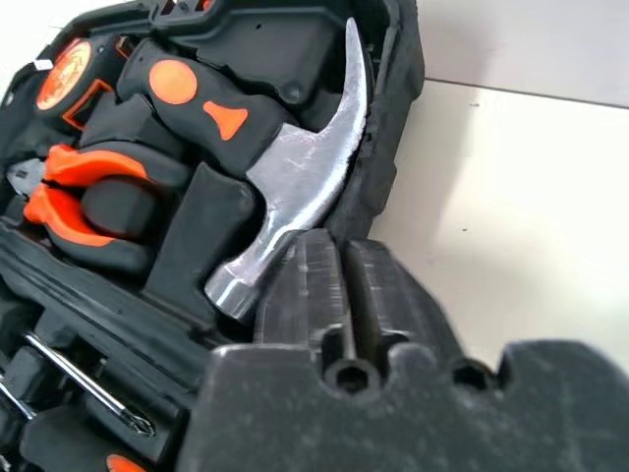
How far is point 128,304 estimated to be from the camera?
130 mm

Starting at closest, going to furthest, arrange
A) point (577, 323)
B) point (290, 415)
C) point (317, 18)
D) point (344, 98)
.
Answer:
point (290, 415) < point (577, 323) < point (344, 98) < point (317, 18)

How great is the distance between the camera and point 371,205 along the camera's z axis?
0.116m

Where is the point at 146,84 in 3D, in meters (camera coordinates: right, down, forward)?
(-0.072, -0.065, 0.169)

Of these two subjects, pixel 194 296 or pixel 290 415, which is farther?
pixel 194 296

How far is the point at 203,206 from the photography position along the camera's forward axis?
0.136 meters

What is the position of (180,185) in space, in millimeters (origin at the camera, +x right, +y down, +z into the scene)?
(-50, -18, 150)

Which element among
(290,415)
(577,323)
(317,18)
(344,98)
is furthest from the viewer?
(317,18)

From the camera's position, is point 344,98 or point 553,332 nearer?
point 553,332

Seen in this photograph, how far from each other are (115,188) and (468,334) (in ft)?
0.490

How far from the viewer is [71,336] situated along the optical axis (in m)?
0.142

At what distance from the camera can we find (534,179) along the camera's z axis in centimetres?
11.6

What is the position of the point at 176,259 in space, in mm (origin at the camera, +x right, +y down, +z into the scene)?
(-46, 9, 134)

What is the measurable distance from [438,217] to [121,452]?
0.425ft

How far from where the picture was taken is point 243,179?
5.27 inches

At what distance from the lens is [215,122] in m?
0.143

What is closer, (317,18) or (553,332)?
(553,332)

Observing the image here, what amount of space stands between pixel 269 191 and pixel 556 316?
9.0 centimetres

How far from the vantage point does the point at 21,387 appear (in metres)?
0.153

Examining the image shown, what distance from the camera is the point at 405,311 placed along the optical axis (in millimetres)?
69

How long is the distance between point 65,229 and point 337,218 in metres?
0.116

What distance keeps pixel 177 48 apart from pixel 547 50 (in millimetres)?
150

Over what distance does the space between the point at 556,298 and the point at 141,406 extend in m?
0.134
